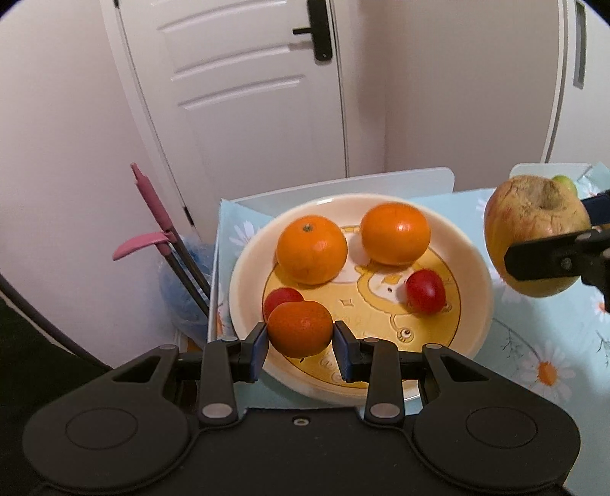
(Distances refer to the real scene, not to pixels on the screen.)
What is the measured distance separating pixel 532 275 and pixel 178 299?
0.870m

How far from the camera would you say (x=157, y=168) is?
1.064 meters

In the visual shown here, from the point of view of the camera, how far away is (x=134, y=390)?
62 millimetres

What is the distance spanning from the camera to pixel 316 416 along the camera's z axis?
5.9 cm

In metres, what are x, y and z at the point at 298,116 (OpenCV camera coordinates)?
(-0.013, -0.588, 1.031)

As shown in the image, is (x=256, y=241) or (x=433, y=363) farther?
(x=256, y=241)

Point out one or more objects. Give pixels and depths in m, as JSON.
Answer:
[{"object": "cream plate", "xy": [475, 267], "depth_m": 0.198}, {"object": "small tangerine", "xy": [299, 328], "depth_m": 0.136}]

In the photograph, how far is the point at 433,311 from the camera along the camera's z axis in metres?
0.193

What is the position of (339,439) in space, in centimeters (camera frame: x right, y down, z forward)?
(0.8, 3.7, 5.2)

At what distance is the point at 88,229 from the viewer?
61.0 cm

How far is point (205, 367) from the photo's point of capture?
8.2 centimetres

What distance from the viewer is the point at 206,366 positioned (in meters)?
0.082

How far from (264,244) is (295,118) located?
3.167 ft

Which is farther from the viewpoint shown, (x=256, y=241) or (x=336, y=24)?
(x=336, y=24)

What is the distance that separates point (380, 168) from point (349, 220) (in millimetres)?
1107

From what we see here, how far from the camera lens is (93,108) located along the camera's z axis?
612 mm

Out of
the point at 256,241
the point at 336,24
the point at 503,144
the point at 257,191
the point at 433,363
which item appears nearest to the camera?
the point at 433,363

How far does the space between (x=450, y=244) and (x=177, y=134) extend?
1.111 m
